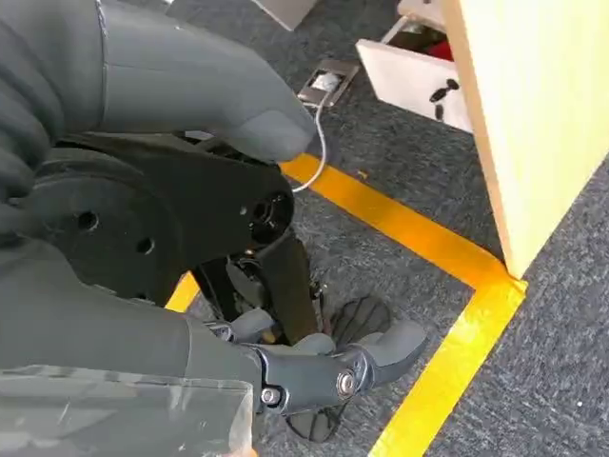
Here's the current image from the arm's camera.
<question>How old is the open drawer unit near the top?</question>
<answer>Can't tell its age from the photo</answer>
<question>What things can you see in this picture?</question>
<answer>Grey robot fingers, black robot parts, carpet, yellow-orange tape, a pale panel, an open drawer and a white cable</answer>
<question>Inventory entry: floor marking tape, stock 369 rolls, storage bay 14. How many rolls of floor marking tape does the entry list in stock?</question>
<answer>369 rolls</answer>
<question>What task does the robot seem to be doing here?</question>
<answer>No clear task; its hand is open and seems empty</answer>
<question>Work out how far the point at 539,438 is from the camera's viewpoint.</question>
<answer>The point at 539,438 sits 51.1 centimeters from the camera.</answer>
